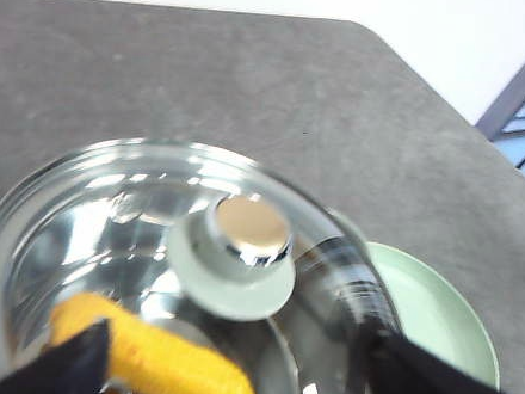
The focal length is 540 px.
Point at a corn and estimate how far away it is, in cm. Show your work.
Location: (161, 367)
Edge pixels: (137, 391), (166, 332)
Apparent size = sqrt((166 - 137)^2 + (391 - 332)^2) = 66 px
True size ≈ 3.6 cm
Depth = focal length * true size / apparent size = 540 * 3.6 / 66 = 29.5 cm
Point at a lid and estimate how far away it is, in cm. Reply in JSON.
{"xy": [228, 259], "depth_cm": 25.1}
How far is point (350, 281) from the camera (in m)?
0.35
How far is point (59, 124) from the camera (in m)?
0.56
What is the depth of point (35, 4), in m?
0.69
